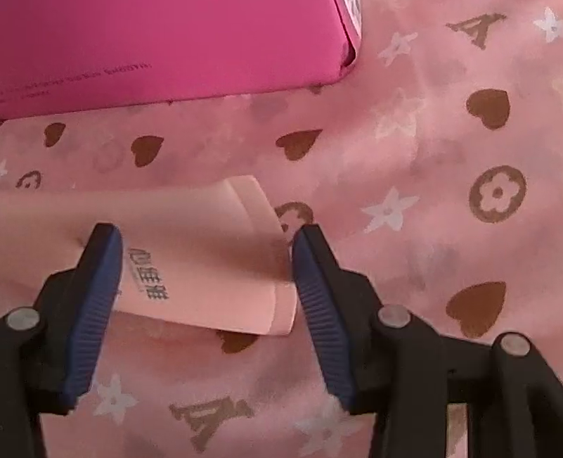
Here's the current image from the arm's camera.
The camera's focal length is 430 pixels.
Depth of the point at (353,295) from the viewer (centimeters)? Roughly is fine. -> That's 9cm.
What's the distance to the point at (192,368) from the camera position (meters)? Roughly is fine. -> That's 0.14m.
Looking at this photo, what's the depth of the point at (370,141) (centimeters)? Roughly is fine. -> 16cm.
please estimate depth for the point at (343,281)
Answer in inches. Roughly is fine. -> It's roughly 4in from the lens.
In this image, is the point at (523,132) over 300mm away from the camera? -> No.
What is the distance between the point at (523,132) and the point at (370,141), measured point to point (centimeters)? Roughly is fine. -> Best guess: 6cm.
